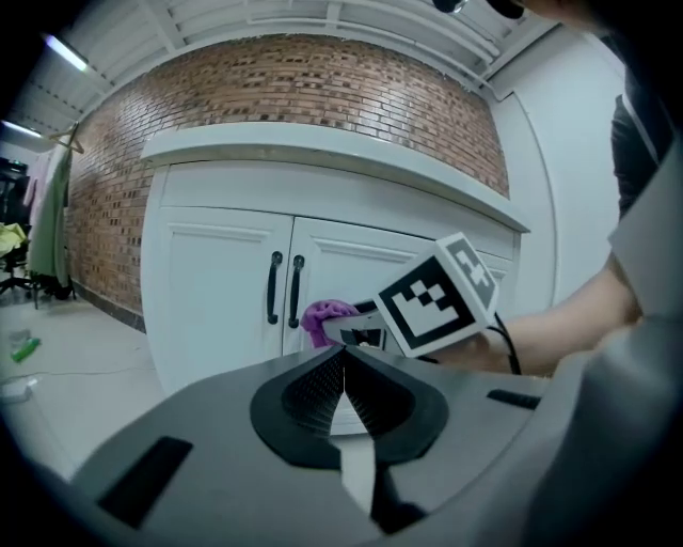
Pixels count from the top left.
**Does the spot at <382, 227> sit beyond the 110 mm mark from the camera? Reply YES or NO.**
YES

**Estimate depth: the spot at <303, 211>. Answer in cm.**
25.2 cm

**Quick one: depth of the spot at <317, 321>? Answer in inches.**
8.7 in

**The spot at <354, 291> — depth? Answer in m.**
0.277 m

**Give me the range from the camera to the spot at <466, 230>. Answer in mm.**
301 mm

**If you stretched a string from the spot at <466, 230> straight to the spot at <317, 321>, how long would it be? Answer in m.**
0.359 m

